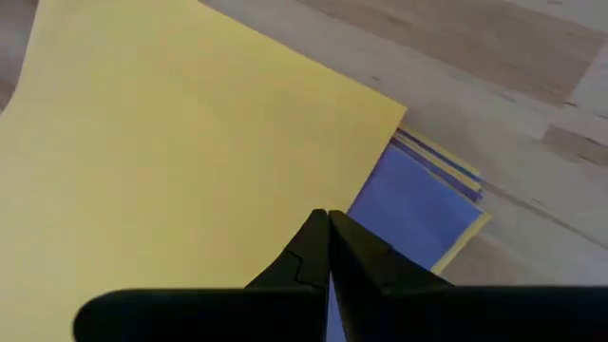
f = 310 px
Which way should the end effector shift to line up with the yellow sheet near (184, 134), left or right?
left
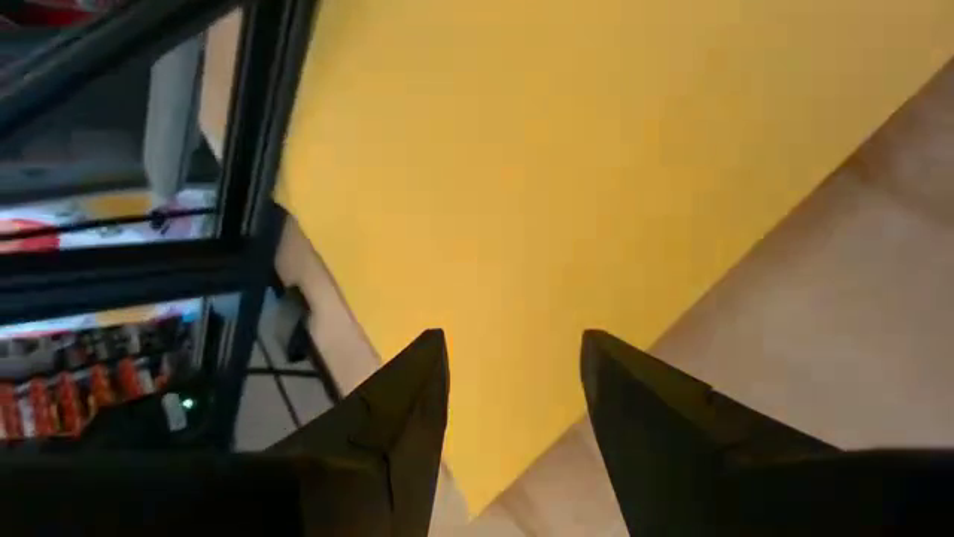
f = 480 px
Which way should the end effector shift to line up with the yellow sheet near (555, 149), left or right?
right
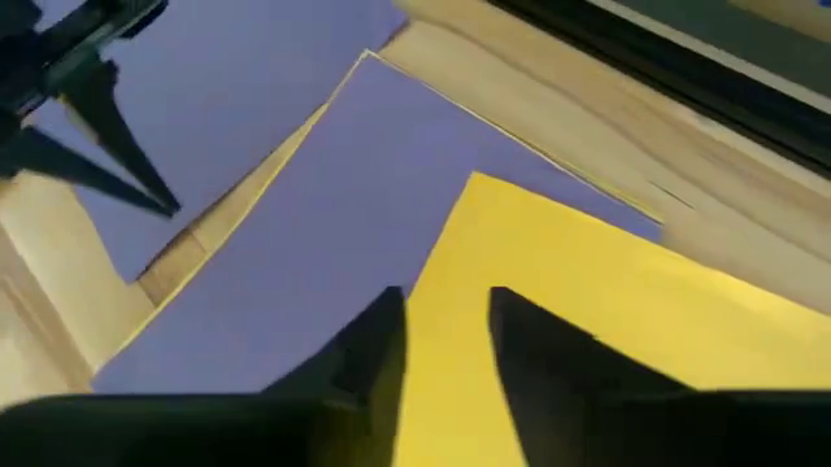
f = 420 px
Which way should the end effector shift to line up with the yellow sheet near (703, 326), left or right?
right
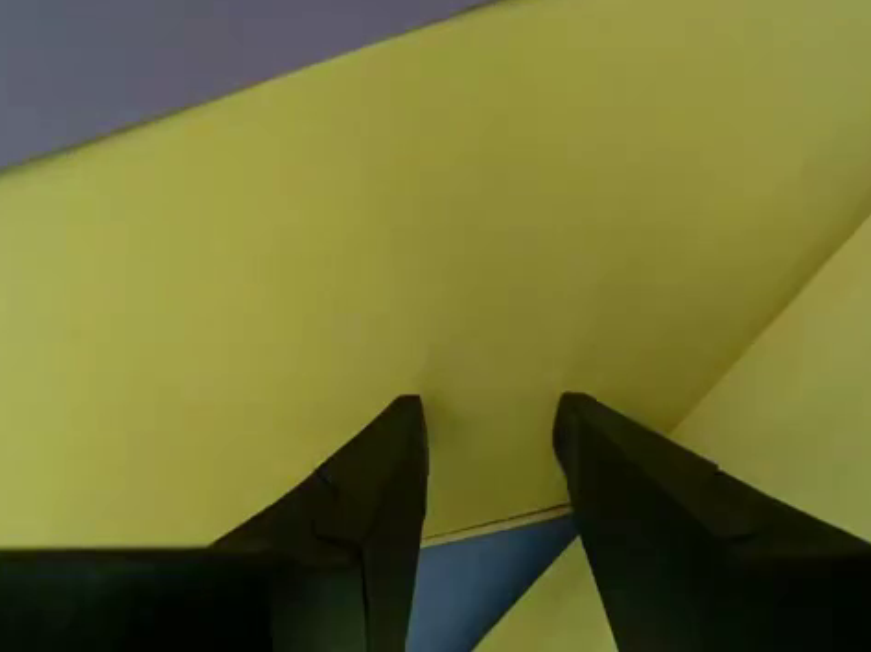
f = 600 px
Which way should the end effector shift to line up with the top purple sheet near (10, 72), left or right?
left
